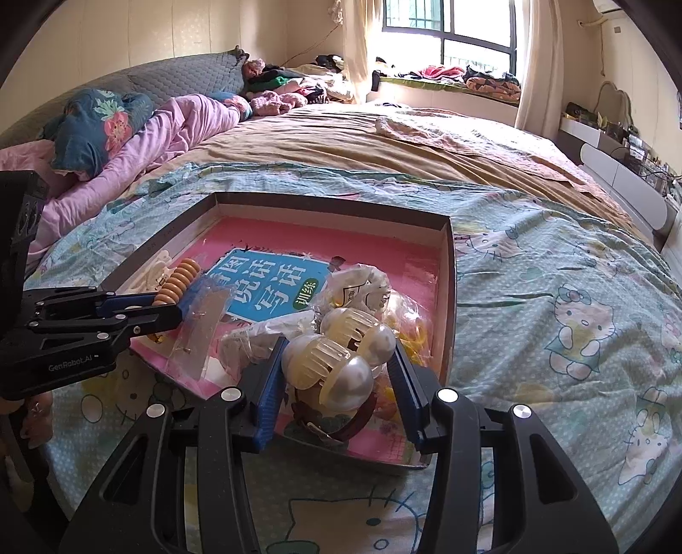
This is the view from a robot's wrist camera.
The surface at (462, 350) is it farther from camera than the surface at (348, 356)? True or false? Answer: true
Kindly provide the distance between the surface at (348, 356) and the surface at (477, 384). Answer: Looks like 11.3 cm.
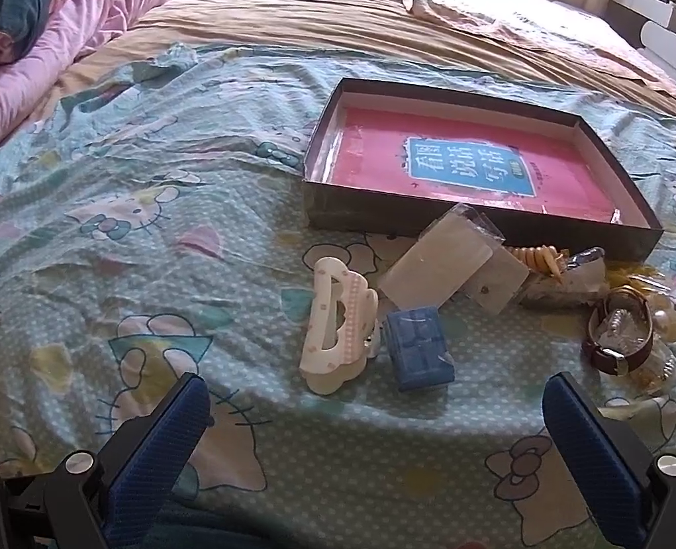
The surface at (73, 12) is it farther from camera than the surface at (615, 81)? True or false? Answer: false
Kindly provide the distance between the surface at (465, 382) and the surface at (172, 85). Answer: Looks like 53.1 cm.
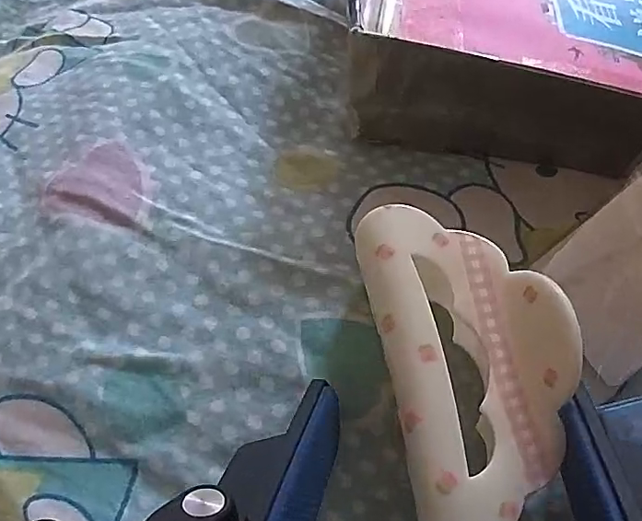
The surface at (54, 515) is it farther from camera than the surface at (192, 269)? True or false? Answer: false
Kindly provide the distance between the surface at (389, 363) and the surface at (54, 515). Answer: Looks like 8.7 cm.
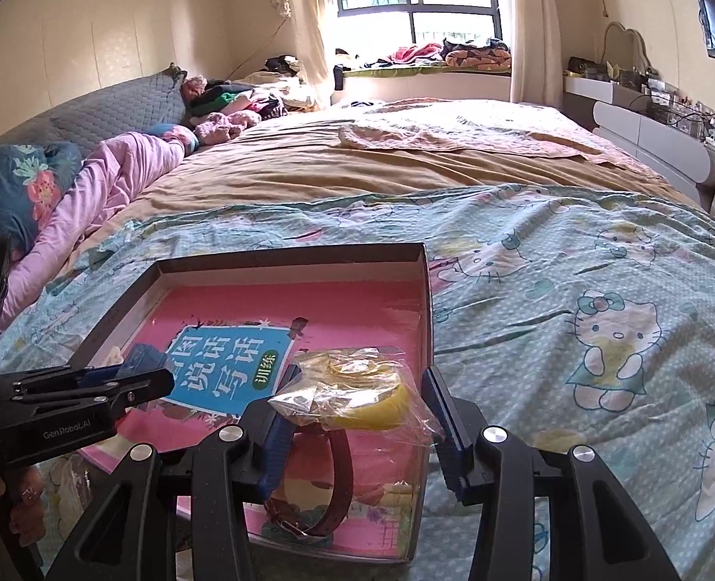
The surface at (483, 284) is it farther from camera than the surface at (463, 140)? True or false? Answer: false
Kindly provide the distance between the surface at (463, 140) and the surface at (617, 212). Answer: Looks like 40.2 cm.
